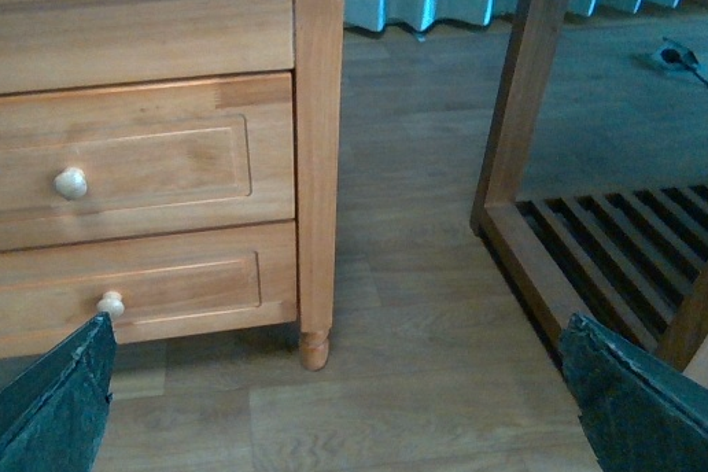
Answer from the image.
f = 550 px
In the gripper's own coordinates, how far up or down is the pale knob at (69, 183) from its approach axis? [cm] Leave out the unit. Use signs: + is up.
-13

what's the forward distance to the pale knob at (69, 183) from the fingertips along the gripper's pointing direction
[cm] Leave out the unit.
31

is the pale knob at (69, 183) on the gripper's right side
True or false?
False.

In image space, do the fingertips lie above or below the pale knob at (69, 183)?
Below.

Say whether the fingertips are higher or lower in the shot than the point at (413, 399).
Higher.

